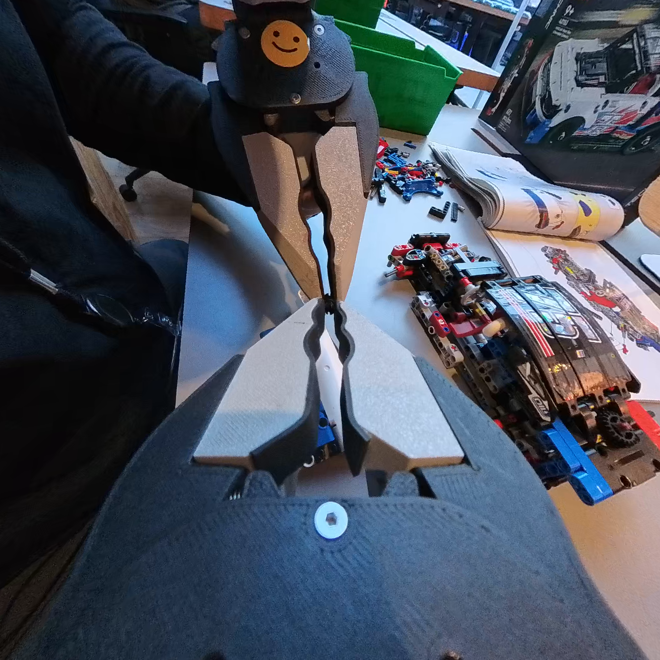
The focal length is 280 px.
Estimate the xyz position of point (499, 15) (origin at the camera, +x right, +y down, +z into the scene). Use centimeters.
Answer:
(132.2, -245.5, 216.3)

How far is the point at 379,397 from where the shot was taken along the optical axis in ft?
0.262

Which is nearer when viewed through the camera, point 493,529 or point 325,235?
point 493,529

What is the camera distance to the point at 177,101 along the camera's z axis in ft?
0.779

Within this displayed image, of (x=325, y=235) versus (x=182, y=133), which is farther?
(x=182, y=133)

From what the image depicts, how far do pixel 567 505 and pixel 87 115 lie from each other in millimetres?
493

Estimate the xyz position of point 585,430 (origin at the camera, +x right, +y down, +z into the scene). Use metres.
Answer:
(0.152, 0.060, 0.165)

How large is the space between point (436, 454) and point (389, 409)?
0.62 inches

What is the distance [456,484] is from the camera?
5.9 centimetres

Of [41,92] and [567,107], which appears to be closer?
[41,92]

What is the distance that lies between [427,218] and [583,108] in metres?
0.419

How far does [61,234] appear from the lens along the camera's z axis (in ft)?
0.578

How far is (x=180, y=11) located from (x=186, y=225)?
0.687 meters

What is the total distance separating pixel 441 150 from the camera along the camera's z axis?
0.502 meters

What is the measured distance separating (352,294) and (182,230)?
1.252 m

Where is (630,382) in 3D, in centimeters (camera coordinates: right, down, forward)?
(20.5, 3.5, 18.8)

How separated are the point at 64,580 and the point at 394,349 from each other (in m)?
0.265

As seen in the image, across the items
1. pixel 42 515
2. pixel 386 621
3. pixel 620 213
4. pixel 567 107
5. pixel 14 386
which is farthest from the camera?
pixel 567 107

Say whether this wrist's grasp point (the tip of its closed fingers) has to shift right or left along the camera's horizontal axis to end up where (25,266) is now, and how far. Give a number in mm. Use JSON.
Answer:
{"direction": "left", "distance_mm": 158}

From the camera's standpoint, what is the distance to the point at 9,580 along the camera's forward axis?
162 millimetres

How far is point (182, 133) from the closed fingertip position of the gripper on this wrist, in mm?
227

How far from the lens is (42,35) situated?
0.216 m

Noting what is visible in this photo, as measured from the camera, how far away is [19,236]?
0.494 feet

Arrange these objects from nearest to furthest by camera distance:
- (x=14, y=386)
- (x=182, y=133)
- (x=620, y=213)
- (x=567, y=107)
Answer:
(x=14, y=386), (x=182, y=133), (x=620, y=213), (x=567, y=107)

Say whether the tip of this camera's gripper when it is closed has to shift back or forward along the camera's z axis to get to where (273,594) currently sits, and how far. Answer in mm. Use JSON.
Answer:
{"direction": "back", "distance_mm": 111}

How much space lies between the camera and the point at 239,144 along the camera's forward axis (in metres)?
0.147

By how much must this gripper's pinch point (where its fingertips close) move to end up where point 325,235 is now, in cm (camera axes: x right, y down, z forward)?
(-0.2, -4.0, 0.5)
